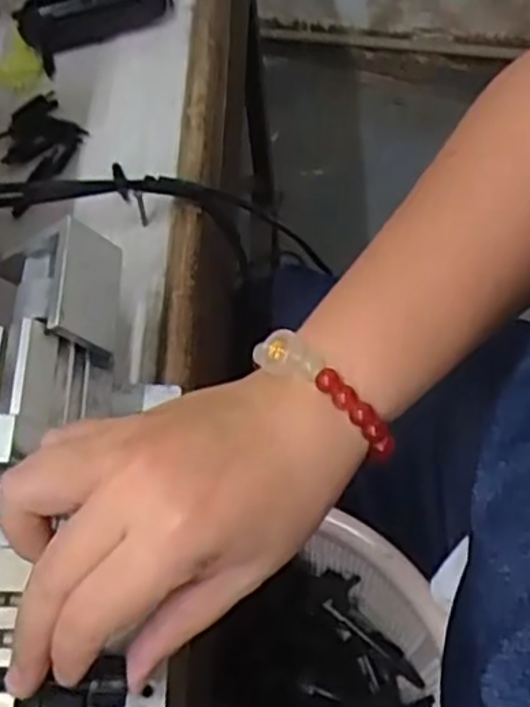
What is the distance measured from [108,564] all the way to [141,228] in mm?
262

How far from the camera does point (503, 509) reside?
262mm

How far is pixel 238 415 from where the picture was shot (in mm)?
303

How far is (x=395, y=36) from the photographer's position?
1.39 metres

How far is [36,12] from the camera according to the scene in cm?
57.7

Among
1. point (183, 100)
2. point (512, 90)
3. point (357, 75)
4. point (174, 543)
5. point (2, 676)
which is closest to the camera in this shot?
point (174, 543)

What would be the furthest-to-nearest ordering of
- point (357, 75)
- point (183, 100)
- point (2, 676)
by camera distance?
1. point (357, 75)
2. point (183, 100)
3. point (2, 676)

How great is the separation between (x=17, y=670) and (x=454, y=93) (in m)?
1.33

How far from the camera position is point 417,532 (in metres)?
0.54

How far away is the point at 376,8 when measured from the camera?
1.36 meters

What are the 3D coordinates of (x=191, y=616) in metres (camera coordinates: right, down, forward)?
(-0.027, 0.098, 0.311)

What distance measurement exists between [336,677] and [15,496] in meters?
0.35

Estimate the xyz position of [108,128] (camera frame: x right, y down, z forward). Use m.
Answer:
(-0.105, -0.150, 0.528)

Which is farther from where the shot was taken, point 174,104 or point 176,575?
point 174,104

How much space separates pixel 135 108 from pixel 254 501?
339 millimetres

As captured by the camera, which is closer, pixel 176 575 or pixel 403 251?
pixel 176 575

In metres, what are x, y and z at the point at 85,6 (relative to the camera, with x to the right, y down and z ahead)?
(-0.135, -0.261, 0.585)

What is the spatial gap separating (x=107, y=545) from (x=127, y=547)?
11 millimetres

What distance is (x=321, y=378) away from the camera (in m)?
0.31

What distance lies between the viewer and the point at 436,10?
1314mm

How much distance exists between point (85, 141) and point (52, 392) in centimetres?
24.5

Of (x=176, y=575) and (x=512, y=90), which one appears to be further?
(x=512, y=90)

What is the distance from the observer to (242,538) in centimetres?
28.5
